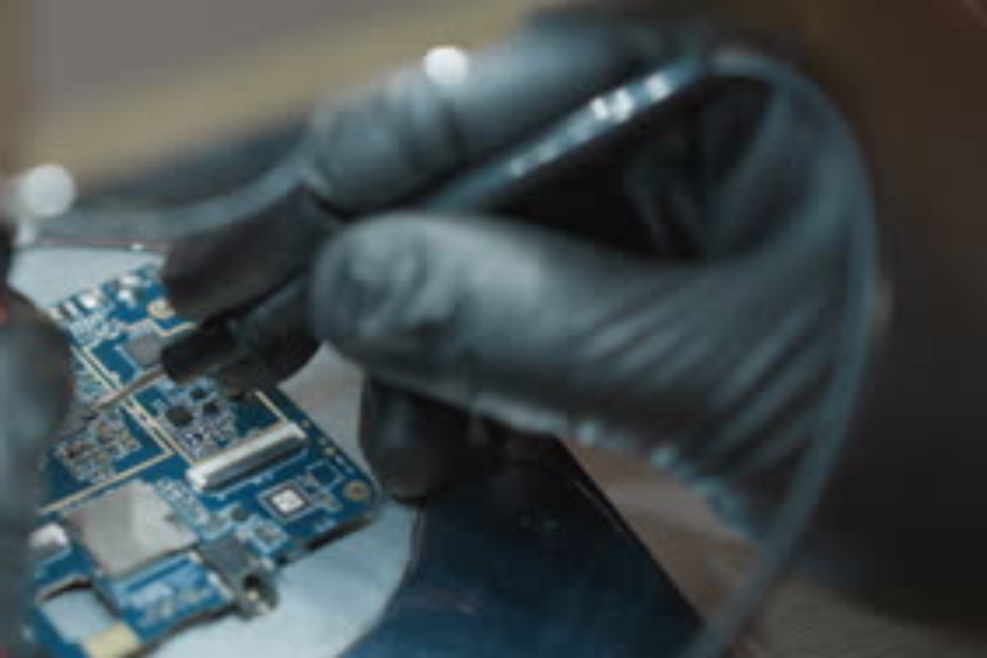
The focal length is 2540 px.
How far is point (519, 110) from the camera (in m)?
0.451
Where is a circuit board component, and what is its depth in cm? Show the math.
Location: (169, 491)
Edge pixels: (134, 656), (187, 323)
Size in the image = sqrt((187 - 134)^2 + (656 - 323)^2) = 337 px
Real size ≈ 6.5 cm
Distance from the camera = focal length * real size / size in the image = 2540 * 6.5 / 337 = 49.0 cm
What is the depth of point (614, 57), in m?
0.451
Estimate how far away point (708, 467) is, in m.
0.463
